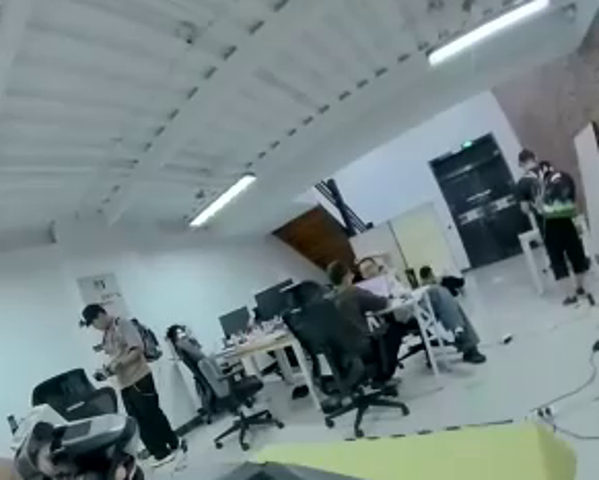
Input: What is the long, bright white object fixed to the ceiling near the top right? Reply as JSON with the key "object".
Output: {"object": "ceiling light"}
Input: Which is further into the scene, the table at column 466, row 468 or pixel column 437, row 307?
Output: Pixel column 437, row 307.
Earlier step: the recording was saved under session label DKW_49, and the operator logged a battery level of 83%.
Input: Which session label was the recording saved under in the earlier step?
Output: DKW_49
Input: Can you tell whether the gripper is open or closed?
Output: No, it isn't clear
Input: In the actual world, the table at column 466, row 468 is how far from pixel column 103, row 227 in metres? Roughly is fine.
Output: About 4.3 meters.
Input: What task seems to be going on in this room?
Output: People seem to be working in an office, some seated at desks and others standing with equipment, but no clear gripper task is visible.
